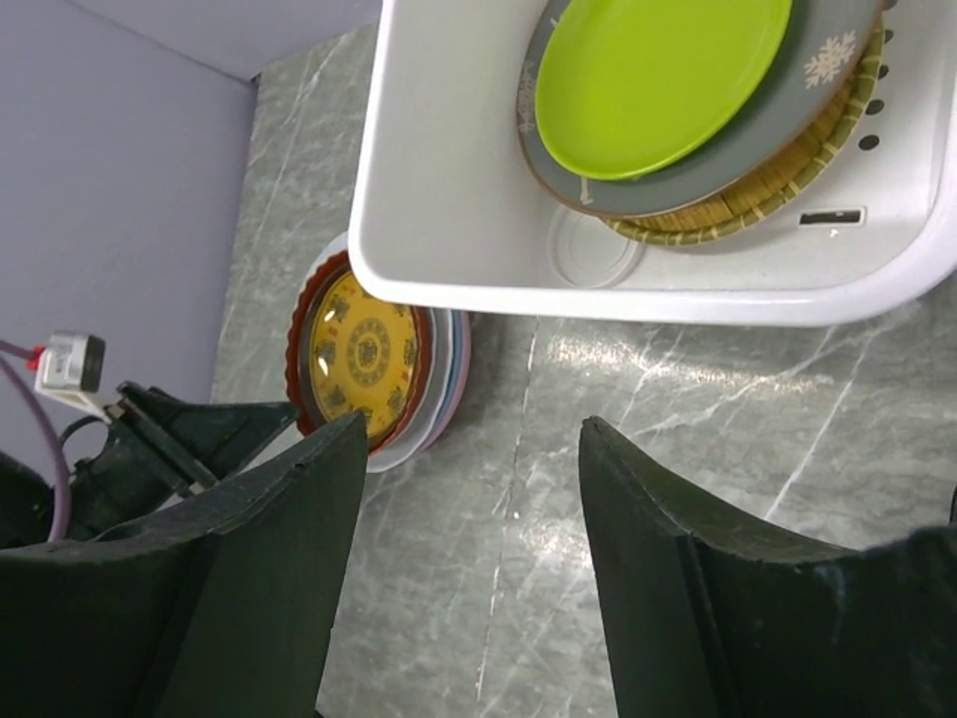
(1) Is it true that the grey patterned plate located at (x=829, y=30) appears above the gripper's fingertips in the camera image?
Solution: yes
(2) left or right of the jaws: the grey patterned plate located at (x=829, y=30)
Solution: right
